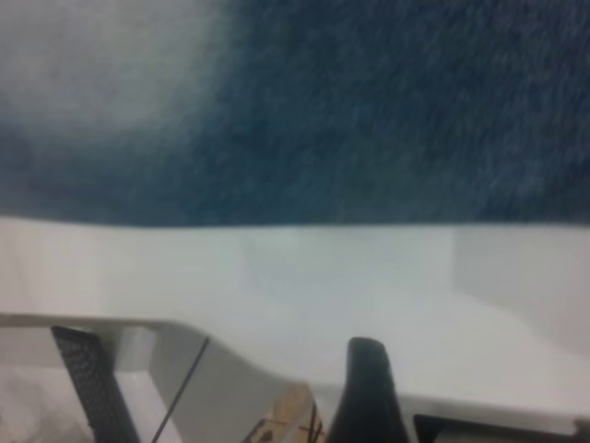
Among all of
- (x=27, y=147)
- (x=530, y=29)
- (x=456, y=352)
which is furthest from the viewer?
(x=27, y=147)

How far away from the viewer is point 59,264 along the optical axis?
0.29 metres

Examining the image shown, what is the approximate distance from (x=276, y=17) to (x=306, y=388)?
13.9cm

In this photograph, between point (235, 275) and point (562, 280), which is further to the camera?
point (235, 275)

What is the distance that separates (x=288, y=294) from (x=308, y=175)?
0.164 ft

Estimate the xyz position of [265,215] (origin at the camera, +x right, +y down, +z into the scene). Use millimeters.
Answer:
(-8, -4, 196)

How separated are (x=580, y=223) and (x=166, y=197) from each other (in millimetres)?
145

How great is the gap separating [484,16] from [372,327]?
0.10 m

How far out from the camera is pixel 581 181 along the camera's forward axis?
13.6cm

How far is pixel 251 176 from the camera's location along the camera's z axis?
0.631 ft

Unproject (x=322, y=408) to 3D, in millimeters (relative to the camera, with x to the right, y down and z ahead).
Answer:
(13, 72, 223)

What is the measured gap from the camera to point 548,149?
0.450 feet

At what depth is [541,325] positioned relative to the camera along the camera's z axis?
15.8cm

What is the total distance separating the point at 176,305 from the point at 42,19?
12.6cm

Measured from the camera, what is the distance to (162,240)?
23.3cm

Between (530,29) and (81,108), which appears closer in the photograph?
(530,29)

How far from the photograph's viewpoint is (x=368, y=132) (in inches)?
6.33

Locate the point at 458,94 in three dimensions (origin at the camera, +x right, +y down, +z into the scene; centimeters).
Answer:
(4.3, -3.3, 14.3)

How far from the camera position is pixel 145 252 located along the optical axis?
0.24m

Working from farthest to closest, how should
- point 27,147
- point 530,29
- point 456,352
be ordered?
1. point 27,147
2. point 456,352
3. point 530,29

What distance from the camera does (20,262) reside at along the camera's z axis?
307mm
